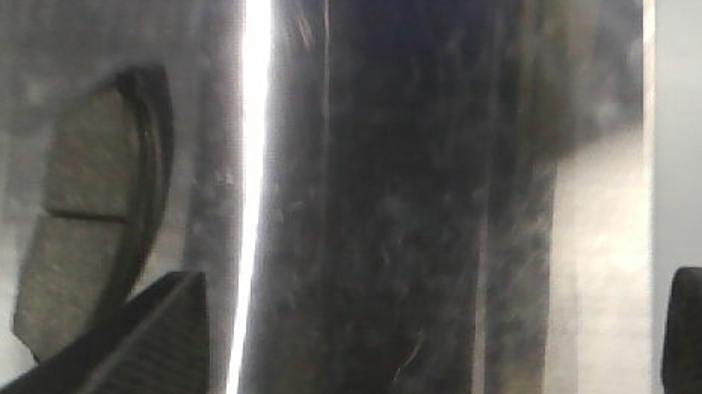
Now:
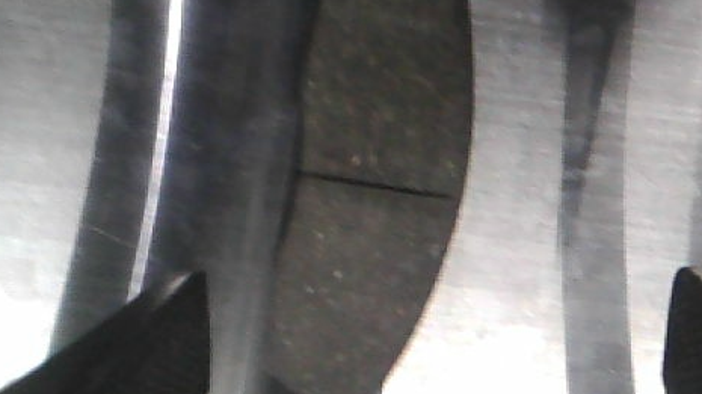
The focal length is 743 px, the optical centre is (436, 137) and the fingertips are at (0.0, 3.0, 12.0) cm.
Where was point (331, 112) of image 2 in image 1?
[60, 176]
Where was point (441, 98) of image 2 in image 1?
[116, 164]
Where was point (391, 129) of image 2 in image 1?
[90, 182]
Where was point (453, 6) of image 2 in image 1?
[123, 119]
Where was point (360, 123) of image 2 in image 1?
[74, 180]
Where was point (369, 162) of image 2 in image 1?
[77, 201]
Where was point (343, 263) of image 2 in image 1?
[59, 262]
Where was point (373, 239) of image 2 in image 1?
[77, 245]
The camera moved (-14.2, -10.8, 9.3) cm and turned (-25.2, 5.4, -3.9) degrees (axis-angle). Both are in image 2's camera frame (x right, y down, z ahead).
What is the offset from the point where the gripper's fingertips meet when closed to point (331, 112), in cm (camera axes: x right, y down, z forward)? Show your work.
Match in image 1: (60, 176)
Lens distortion: small
With the camera's turn undone = (60, 176) rotated by (25.2, -5.4, 3.9) degrees = (-63, -208)
Shift in x = -63 - 331 = -394 px
Pixels from centre = -63 - 436 = -499 px
Depth = (focal length · move right - pixels from centre · move ahead) / shift = (743 · (-14.2) - (-499) · 9.3) / (-394) = (-10550.6 - (-4640.7)) / (-394) = -5909.9 / (-394) = 15.0 cm
Right of the camera = (x - centre x) · depth / focal length = (331 - 436) · 15.0 / 743 = -2.1 cm
Down from the camera = (y - centre y) · depth / focal length = (112 - 137) · 15.0 / 743 = -0.5 cm
Offset = (right, down, depth) - fingertips = (-2.1, -0.5, 15.0) - (0.0, 3.0, 12.0) = (-2.1, -3.5, 3.0) cm
Is that point where the fingertips would close? no
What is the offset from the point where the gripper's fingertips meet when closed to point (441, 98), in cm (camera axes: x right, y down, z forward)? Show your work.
Match in image 1: (116, 164)
Lens distortion: small
With the camera's turn undone = (116, 164) rotated by (25.2, -5.4, 3.9) degrees = (3, -217)
Shift in x = 3 - 441 = -438 px
Pixels from centre = 3 - 436 = -433 px
Depth = (focal length · move right - pixels from centre · move ahead) / shift = (743 · (-14.2) - (-433) · 9.3) / (-438) = (-10550.6 - (-4026.9)) / (-438) = -6523.7 / (-438) = 14.9 cm
Right of the camera = (x - centre x) · depth / focal length = (441 - 436) · 14.9 / 743 = 0.1 cm
Down from the camera = (y - centre y) · depth / focal length = (98 - 137) · 14.9 / 743 = -0.8 cm
Offset = (right, down, depth) - fingertips = (0.1, -0.8, 14.9) - (0.0, 3.0, 12.0) = (0.1, -3.8, 2.9) cm
Is that point where the fingertips would close? no
